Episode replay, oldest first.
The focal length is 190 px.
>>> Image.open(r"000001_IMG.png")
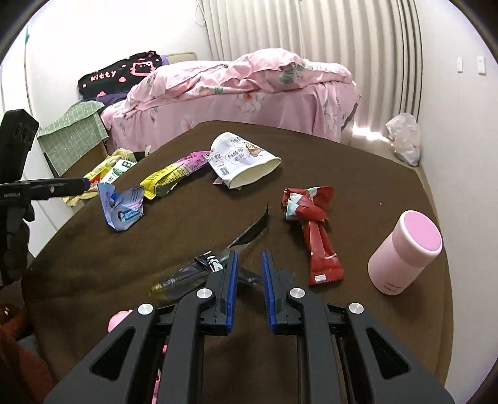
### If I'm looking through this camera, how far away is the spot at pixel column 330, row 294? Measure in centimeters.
14.2 cm.

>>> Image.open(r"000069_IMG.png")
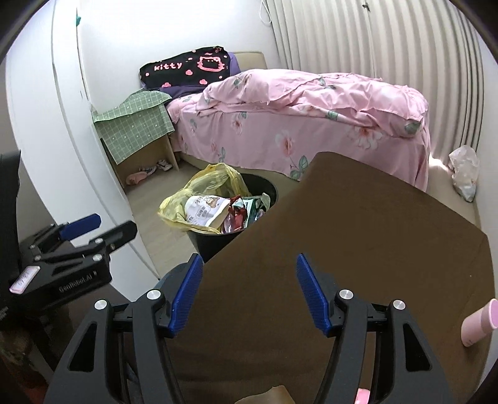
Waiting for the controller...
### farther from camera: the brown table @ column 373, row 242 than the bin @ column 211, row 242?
No.

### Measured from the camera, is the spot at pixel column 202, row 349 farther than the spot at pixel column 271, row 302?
No.

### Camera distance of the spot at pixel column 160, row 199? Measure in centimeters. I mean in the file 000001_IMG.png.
23.8 cm.

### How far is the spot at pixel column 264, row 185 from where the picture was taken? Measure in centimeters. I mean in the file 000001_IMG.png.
25.8 cm.

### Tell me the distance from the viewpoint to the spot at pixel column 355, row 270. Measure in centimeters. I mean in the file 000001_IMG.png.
15.7 cm.

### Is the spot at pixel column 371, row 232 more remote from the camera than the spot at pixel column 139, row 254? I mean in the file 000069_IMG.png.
No.

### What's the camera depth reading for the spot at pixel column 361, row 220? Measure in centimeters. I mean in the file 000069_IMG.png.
27.9 cm.

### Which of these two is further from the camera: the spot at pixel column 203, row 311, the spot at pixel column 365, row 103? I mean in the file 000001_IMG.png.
The spot at pixel column 365, row 103.

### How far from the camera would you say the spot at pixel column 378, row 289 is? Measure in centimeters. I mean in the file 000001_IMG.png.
13.8 cm.

